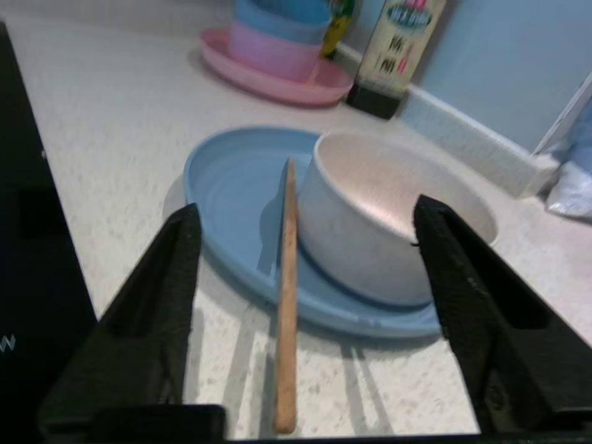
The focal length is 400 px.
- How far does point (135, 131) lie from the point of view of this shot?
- 30.4 cm.
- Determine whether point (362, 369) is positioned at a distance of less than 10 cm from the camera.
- No.
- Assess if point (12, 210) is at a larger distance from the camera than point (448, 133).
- No.
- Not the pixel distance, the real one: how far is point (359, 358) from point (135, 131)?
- 23.2 cm.
